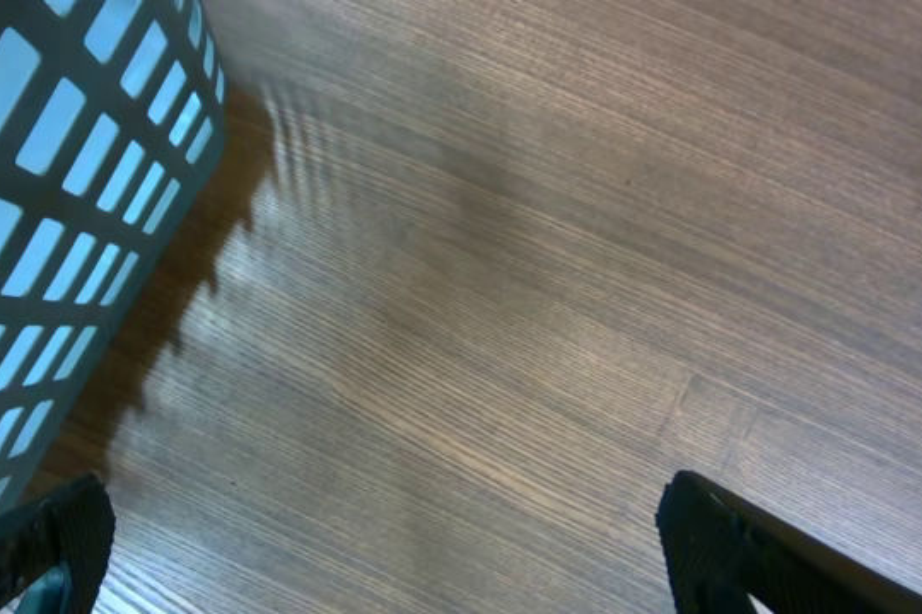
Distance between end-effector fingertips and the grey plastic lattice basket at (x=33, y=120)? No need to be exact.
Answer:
Estimated at 13 cm.
